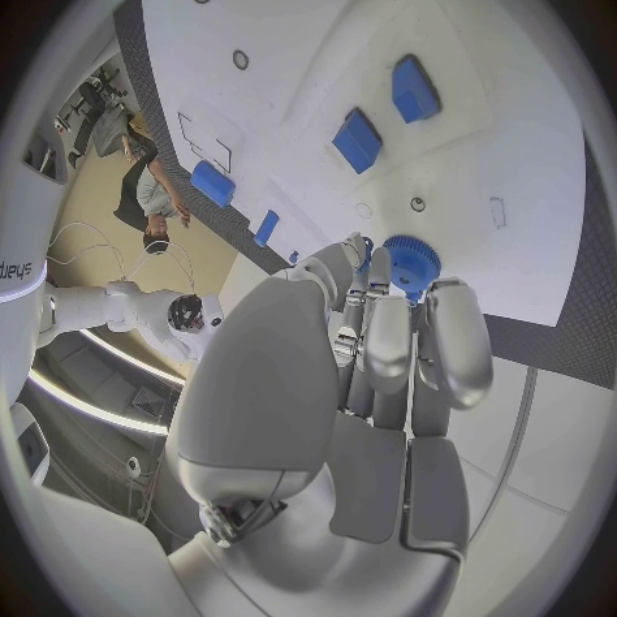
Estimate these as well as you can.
Which one is less deep in the scene, pixel 426,149 or pixel 449,215? Format: JSON
=> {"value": "pixel 426,149"}
Do you think pixel 296,137 or pixel 410,155 is closer to the camera? Format: JSON
=> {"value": "pixel 410,155"}
How far back from the lens is pixel 287,147, in centimeters? Format: JSON
=> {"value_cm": 12.0}
Estimate the true distance between pixel 449,215 and pixel 231,275. Measure in centimeters. Format: JSON
=> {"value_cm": 187.0}
